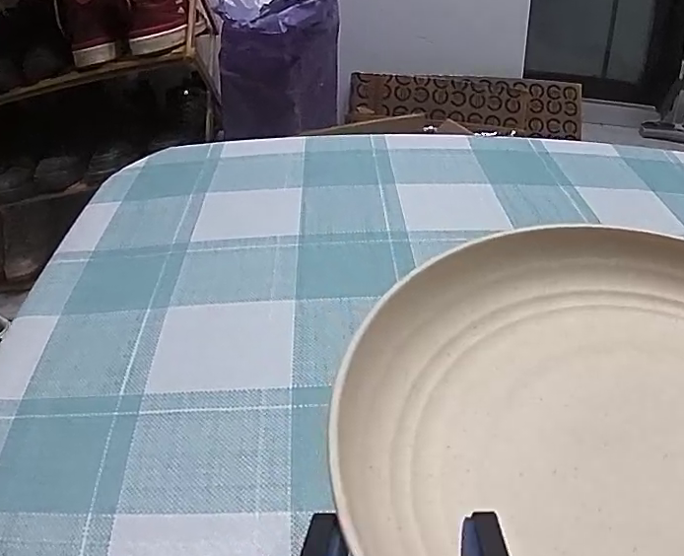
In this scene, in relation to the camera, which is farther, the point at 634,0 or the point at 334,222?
the point at 634,0

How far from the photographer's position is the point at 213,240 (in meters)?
0.416

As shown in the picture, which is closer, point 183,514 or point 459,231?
point 183,514

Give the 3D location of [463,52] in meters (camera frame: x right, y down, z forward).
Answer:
(0.242, -0.480, 1.197)

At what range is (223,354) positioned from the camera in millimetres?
316

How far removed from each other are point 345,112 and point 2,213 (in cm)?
77.9

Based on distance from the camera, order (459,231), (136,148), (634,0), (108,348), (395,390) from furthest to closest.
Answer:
(634,0)
(136,148)
(459,231)
(108,348)
(395,390)

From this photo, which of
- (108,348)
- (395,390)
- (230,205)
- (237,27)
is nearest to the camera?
(395,390)

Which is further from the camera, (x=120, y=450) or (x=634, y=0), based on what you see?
(x=634, y=0)

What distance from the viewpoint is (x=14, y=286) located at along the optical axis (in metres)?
1.176

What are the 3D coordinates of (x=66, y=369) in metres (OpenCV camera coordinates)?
(-0.154, 0.045, 0.310)

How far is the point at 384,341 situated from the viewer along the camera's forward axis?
16.4 centimetres

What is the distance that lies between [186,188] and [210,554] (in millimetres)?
336

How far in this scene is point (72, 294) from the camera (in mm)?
370

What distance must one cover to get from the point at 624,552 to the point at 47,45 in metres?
1.104

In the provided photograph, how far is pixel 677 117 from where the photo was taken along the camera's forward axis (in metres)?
1.834

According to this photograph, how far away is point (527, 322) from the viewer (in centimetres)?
18.7

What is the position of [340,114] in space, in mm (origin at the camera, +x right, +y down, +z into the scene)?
(-8, -341, 1232)

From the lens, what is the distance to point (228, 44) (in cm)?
88.9

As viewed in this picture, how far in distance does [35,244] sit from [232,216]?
0.931 metres

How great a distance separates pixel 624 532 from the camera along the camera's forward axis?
131 mm

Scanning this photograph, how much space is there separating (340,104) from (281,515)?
3.607 ft

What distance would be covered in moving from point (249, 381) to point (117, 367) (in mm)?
77
